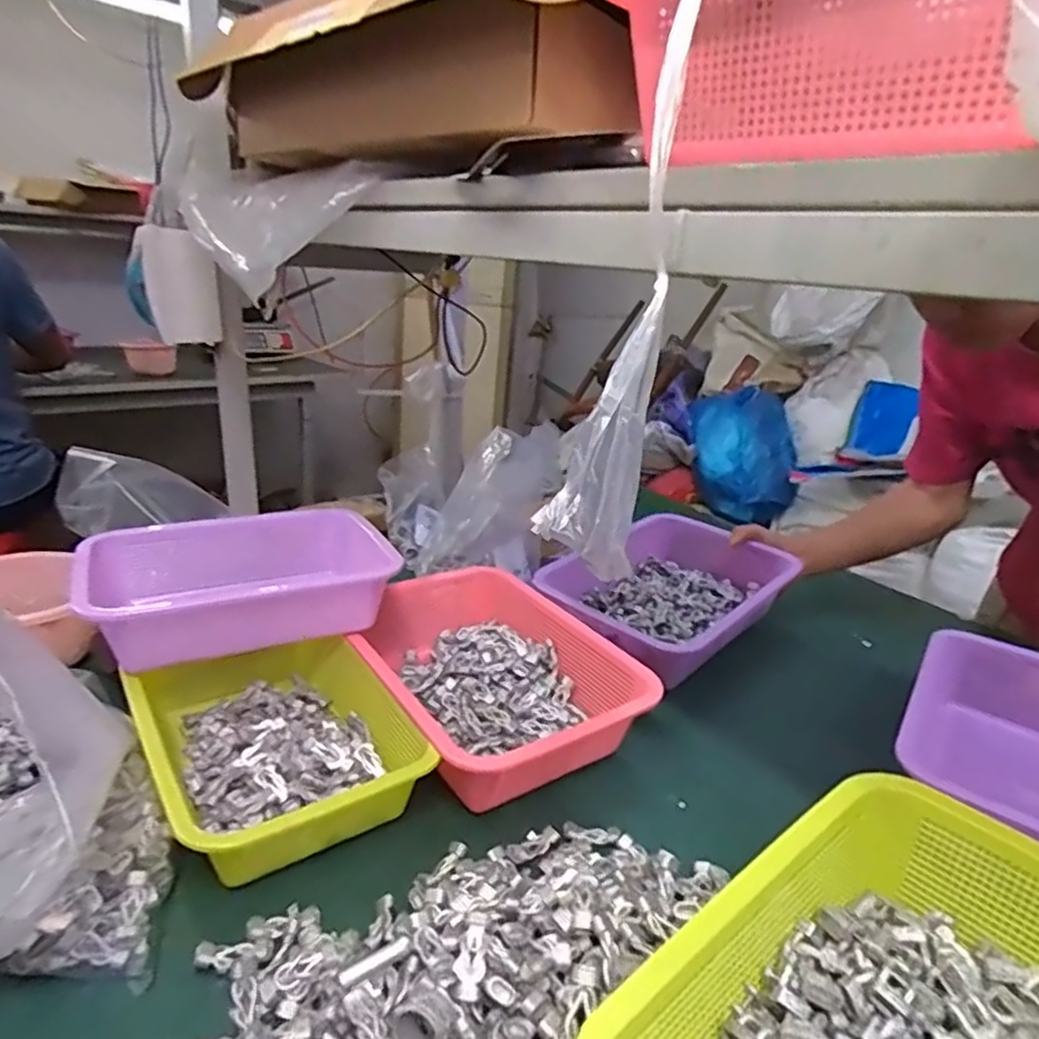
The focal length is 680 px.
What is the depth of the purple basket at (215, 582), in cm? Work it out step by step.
Opposite edges: (75, 611), (397, 550)
Real size: about 31.6 cm
Size in pixels = sqrt((397 - 75)^2 + (611 - 550)^2) = 328 px
Distance = focal length * real size / size in pixels = 680 * 31.6 / 328 = 65.5 cm
